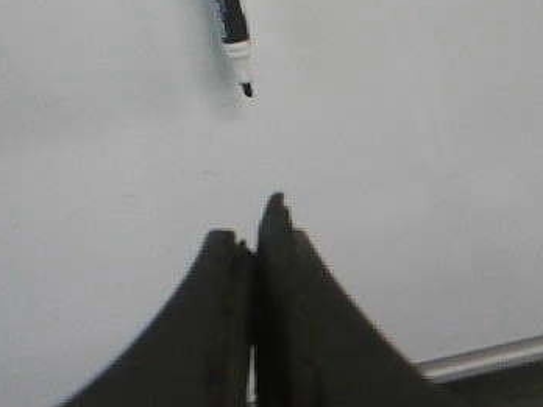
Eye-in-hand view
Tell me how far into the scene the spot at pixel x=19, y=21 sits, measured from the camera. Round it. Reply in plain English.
The z-distance from the camera to the spot at pixel x=19, y=21 is 38 centimeters.
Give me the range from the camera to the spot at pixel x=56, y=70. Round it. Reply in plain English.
The camera sees the spot at pixel x=56, y=70 at a depth of 39 centimeters.
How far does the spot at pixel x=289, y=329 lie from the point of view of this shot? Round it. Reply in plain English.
Measured from the camera, the spot at pixel x=289, y=329 is 9 centimeters away.
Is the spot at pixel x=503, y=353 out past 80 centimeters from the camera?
no
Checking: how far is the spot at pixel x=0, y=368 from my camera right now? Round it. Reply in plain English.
The estimated depth of the spot at pixel x=0, y=368 from the camera is 47 centimeters.
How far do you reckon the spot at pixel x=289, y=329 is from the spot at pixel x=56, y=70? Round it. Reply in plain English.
The spot at pixel x=289, y=329 and the spot at pixel x=56, y=70 are 33 centimeters apart.
